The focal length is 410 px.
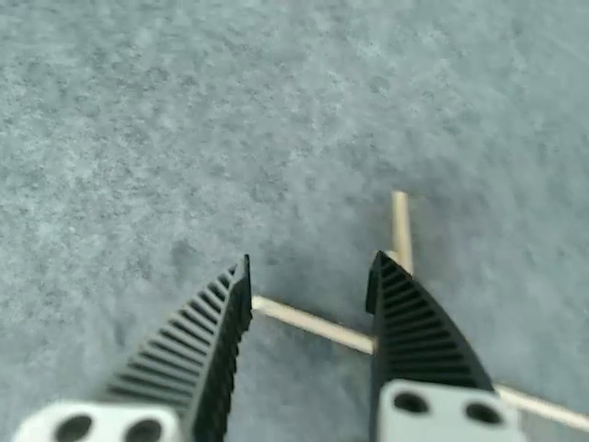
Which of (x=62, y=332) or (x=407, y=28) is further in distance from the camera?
(x=407, y=28)

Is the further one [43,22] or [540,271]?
[540,271]

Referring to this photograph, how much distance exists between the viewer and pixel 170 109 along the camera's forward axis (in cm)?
16.1

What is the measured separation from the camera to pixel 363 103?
0.179 metres

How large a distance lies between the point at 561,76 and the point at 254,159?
158 mm

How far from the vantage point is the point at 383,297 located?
0.108 m

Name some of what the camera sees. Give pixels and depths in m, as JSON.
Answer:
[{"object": "loose chopstick", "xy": [309, 322], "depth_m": 0.169}]

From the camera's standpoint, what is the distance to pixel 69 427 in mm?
70

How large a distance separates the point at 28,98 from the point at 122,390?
0.122 meters

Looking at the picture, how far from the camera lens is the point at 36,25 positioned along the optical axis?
0.499 feet

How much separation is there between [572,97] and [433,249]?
0.107m

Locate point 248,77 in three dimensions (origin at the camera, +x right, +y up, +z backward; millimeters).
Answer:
(-18, 58, -168)

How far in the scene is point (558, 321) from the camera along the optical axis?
0.650 ft

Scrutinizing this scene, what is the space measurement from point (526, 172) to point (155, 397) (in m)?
0.188

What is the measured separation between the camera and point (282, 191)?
0.170 metres

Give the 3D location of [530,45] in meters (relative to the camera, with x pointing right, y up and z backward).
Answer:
(0.114, 0.085, -0.200)

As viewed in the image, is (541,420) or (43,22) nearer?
(43,22)

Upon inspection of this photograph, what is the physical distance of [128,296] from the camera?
15.6 centimetres
